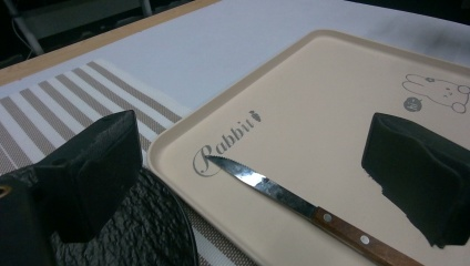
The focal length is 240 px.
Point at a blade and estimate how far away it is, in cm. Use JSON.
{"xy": [241, 171], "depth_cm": 22.0}
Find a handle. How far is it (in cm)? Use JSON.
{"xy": [376, 251], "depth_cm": 16.6}
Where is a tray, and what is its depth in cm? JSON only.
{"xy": [286, 123], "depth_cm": 26.6}
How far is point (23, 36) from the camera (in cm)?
135.0
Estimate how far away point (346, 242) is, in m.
0.17
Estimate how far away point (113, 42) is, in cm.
42.2
